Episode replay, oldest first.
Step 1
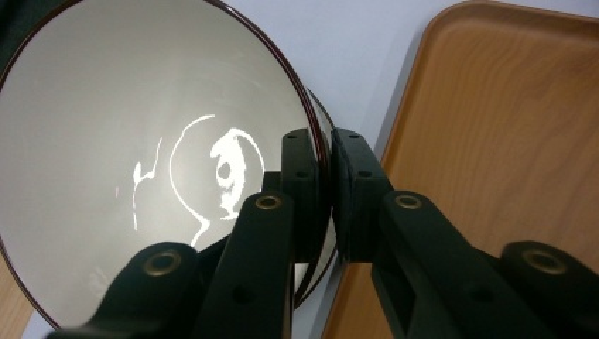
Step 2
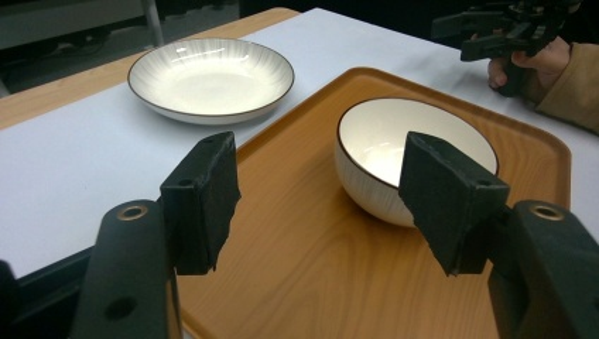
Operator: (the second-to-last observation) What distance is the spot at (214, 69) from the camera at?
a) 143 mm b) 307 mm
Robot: a
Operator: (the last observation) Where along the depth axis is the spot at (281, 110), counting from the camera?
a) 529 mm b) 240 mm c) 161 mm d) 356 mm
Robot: d
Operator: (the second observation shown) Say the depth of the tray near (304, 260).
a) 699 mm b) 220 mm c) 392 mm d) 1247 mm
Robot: b
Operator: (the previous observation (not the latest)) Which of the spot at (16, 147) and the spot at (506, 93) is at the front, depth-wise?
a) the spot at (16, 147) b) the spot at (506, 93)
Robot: a
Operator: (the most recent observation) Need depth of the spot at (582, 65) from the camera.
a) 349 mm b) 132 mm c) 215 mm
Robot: a
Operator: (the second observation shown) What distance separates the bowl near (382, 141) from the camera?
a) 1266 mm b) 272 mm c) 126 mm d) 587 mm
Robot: b
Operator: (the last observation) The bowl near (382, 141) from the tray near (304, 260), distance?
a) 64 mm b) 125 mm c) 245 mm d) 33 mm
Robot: b
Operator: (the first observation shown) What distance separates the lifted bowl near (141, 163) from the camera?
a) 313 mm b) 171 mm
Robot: b
